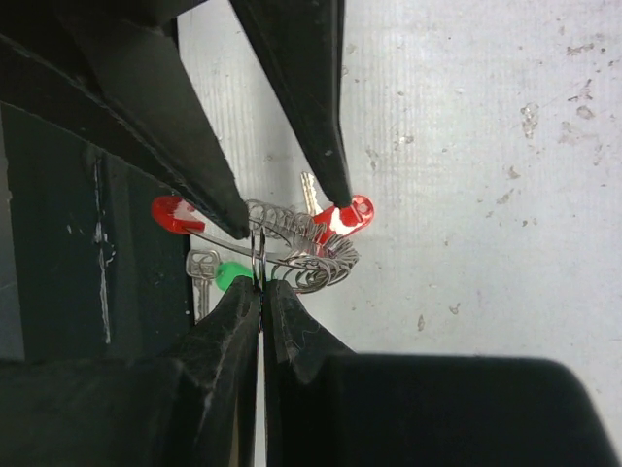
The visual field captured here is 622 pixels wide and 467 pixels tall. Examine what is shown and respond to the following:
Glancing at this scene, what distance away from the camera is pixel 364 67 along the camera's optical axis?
278mm

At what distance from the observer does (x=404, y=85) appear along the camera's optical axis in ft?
0.914

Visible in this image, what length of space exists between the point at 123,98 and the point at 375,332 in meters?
0.240

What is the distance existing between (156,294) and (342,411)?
0.930 ft

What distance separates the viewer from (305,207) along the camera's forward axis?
0.287 metres

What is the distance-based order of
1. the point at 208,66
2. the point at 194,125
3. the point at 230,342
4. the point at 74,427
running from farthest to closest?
the point at 208,66 > the point at 194,125 > the point at 230,342 > the point at 74,427

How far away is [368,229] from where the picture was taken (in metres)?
0.287

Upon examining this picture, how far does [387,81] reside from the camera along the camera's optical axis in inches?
10.97

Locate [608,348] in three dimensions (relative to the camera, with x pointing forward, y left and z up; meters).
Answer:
(0.291, -0.191, -0.074)

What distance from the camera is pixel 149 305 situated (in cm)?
29.6

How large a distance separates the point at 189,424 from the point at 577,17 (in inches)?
12.79

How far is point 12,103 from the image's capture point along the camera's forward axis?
8.6cm

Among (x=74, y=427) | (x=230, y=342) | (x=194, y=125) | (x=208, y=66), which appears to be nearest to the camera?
(x=74, y=427)

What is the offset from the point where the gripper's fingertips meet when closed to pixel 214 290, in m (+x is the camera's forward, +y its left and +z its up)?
(0.145, 0.051, -0.022)

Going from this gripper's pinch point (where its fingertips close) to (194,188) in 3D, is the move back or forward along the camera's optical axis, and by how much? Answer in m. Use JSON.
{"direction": "back", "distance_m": 0.028}

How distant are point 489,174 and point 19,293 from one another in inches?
13.57

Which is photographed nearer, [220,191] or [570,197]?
[220,191]

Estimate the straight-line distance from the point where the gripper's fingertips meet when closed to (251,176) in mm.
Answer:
151

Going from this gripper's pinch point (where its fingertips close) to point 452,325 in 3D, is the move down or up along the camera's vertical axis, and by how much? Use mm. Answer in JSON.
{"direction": "down", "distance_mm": 43}

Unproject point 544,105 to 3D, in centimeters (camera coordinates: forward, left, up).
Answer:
(27.8, -14.6, 8.0)

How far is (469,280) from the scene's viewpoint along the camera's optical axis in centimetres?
28.9

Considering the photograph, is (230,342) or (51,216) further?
(51,216)

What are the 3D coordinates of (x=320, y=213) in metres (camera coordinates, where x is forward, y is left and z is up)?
(0.283, -0.005, 0.013)

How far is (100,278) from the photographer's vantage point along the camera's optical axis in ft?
0.967

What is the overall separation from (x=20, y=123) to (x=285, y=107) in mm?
277

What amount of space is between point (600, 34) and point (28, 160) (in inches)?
15.29

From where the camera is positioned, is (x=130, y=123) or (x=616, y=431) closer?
(x=130, y=123)
